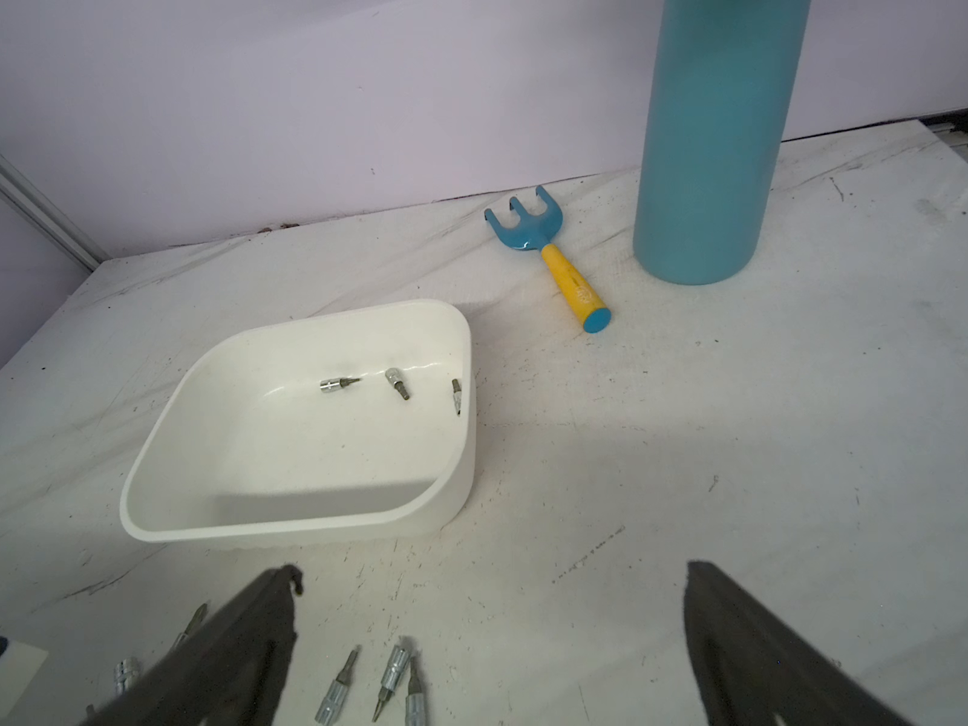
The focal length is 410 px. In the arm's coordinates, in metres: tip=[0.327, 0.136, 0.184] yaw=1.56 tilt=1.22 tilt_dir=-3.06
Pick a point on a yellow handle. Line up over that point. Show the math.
Yellow handle: at (589, 308)
Going straight down, the gripper lands at: (561, 681)
Gap right in the image ≈ 0.054 m
Gap up in the image ≈ 0.224 m
Image right, in the arm's axes = (cos(yaw), sin(yaw)) = (cos(1.56), sin(1.56)) = (0.011, 1.000)
Image up, in the arm's axes = (-sin(yaw), cos(yaw)) = (-1.000, 0.011)
Move = gap right · image right + gap up · image up = 0.054 · (0.011, 1.000) + 0.224 · (-1.000, 0.011) = (-0.223, 0.056) m
New position = tip + move = (0.327, 0.136) + (-0.223, 0.056) = (0.104, 0.192) m
Length of the move = √((-0.223)² + 0.056²) = 0.230 m
Lined up to begin with (within 0.02 m)? 0.230 ≥ 0.02, so no
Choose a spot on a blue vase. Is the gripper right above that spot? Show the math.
Blue vase: at (730, 43)
Going straight down, the gripper lands at: (561, 681)
Gap right in the image ≈ 0.145 m
Gap up in the image ≈ 0.251 m
Image right, in the arm's axes = (cos(yaw), sin(yaw)) = (cos(1.56), sin(1.56)) = (0.011, 1.000)
Image up, in the arm's axes = (-sin(yaw), cos(yaw)) = (-1.000, 0.011)
Move = gap right · image right + gap up · image up = 0.145 · (0.011, 1.000) + 0.251 · (-1.000, 0.011) = (-0.249, 0.148) m
New position = tip + move = (0.327, 0.136) + (-0.249, 0.148) = (0.078, 0.284) m
Length of the move = √((-0.249)² + 0.148²) = 0.290 m
Lined up (within 0.02 m)? 0.290 ≥ 0.02, so no
